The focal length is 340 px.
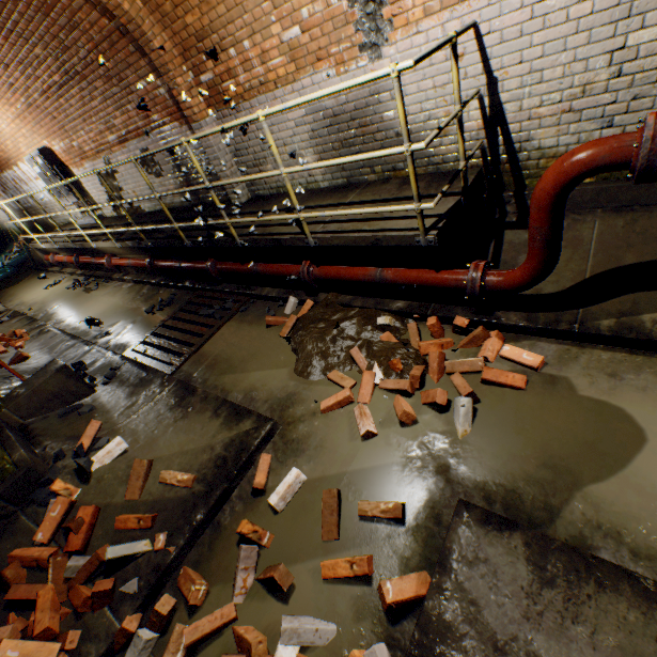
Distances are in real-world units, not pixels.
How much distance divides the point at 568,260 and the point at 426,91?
2.19 m

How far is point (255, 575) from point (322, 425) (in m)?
1.18

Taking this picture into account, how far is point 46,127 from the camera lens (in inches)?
306

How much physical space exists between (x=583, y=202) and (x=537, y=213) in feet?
4.63

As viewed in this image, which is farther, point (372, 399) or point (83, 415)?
point (83, 415)

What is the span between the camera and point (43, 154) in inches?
332

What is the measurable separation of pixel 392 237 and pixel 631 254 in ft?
6.83

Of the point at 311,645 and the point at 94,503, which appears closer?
the point at 311,645

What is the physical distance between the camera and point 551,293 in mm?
3129

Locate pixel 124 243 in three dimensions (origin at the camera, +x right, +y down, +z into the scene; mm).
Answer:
(-3930, -1643, 6613)

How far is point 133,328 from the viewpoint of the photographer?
5.91 metres

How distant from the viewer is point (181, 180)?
664 centimetres

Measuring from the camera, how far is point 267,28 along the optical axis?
151 inches

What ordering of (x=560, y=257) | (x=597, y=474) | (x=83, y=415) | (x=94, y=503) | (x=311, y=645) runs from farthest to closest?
(x=83, y=415)
(x=560, y=257)
(x=94, y=503)
(x=597, y=474)
(x=311, y=645)

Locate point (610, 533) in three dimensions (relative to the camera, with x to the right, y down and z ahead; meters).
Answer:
(1.56, 1.13, 1.87)

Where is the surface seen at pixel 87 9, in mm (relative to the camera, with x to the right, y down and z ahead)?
(-3191, -4221, 4557)

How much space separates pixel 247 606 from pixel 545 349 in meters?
2.94

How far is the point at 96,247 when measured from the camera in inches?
299

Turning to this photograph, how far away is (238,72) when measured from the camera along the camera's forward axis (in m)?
4.41

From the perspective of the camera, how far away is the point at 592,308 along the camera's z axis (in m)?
2.87

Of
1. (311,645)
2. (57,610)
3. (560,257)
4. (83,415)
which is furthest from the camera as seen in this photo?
(83,415)

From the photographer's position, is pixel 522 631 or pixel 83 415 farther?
pixel 83 415

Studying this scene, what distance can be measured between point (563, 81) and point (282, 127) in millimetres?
3208
